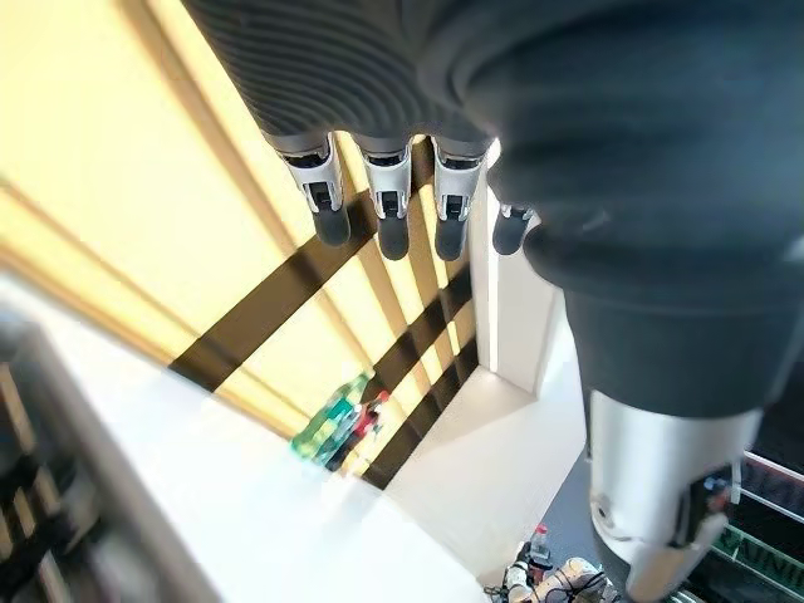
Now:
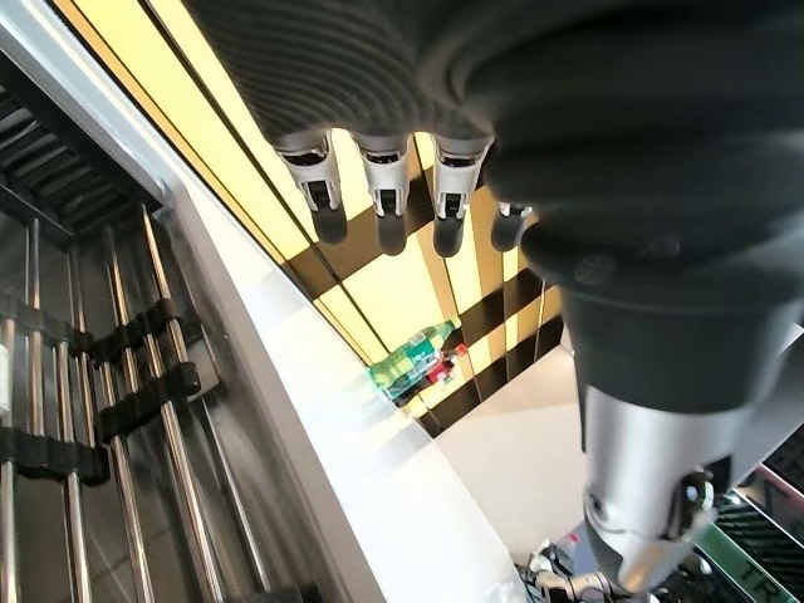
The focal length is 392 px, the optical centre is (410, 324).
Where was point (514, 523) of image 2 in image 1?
[478, 550]
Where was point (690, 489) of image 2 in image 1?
on the gripper
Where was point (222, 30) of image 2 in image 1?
on the gripper
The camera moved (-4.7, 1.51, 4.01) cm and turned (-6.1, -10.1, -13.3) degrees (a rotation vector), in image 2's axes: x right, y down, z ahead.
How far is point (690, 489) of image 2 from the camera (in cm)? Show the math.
Match in image 1: it moves with the camera, so can't triangulate
Depth ≈ 11.1 cm
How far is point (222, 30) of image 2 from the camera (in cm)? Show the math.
Match in image 1: it moves with the camera, so can't triangulate
Depth ≈ 7.0 cm
